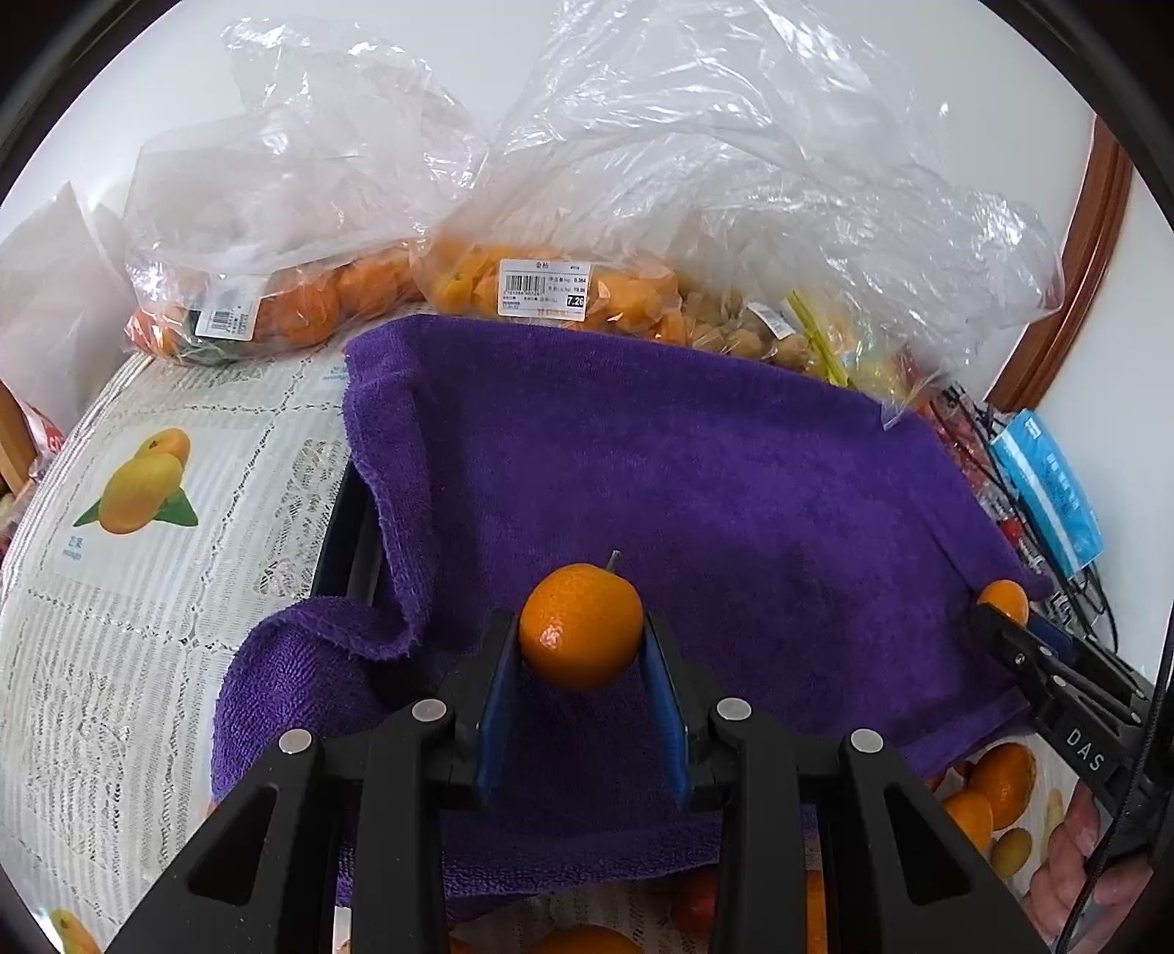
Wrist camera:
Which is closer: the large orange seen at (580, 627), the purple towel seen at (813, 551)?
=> The large orange is closest.
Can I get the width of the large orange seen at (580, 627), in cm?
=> Something like 2.9 cm.
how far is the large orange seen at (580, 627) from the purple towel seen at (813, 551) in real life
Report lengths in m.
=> Looks like 0.138 m.
